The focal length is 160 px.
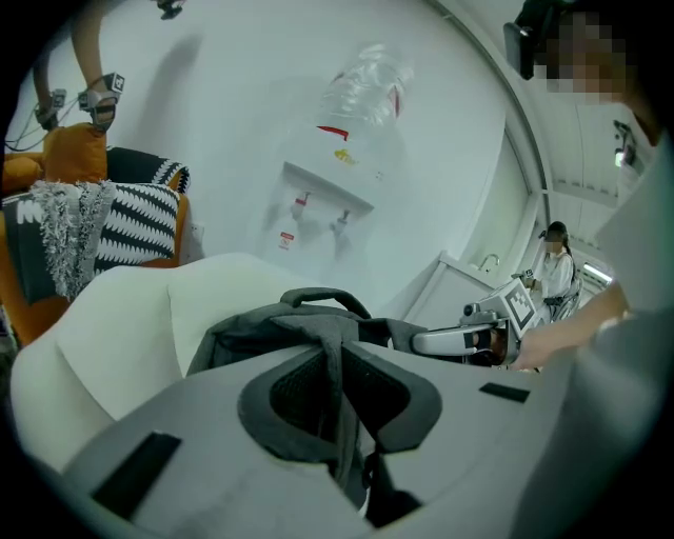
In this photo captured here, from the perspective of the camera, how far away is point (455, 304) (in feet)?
2.687

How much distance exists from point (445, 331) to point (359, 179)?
1.190 feet

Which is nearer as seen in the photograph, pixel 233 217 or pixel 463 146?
pixel 233 217

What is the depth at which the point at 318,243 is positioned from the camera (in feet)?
1.422

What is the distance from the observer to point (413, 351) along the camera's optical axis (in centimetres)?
17.7

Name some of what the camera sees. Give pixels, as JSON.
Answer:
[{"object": "orange seat", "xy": [75, 156]}, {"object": "black-and-white striped cushion", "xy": [137, 218]}]

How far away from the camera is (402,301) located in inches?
40.03

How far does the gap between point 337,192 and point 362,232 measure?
5.31 inches

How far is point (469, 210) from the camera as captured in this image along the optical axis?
2.959ft

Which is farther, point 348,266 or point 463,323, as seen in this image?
point 348,266

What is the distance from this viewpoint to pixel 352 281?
85.3 centimetres

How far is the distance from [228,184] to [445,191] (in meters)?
1.150

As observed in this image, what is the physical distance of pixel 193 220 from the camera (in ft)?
1.806

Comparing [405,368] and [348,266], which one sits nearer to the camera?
[405,368]

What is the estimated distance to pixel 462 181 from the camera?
31.66 inches

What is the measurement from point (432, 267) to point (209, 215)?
51.04 inches

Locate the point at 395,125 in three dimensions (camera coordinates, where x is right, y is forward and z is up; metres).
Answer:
(0.291, 0.598, 0.686)

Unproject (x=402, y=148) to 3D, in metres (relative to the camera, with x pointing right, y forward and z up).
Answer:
(0.333, 0.651, 0.583)
